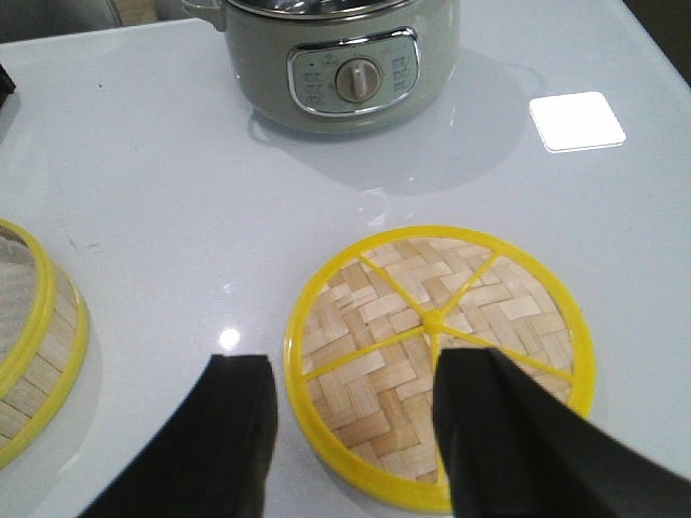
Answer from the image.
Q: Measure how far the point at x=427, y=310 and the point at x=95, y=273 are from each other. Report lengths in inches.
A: 11.9
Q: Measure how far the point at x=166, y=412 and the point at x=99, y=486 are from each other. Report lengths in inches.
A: 2.4
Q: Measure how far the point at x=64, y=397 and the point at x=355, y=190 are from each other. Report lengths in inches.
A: 11.9
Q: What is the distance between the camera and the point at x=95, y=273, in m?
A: 0.484
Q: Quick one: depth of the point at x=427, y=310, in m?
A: 0.386
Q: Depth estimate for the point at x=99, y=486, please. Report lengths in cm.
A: 37.0
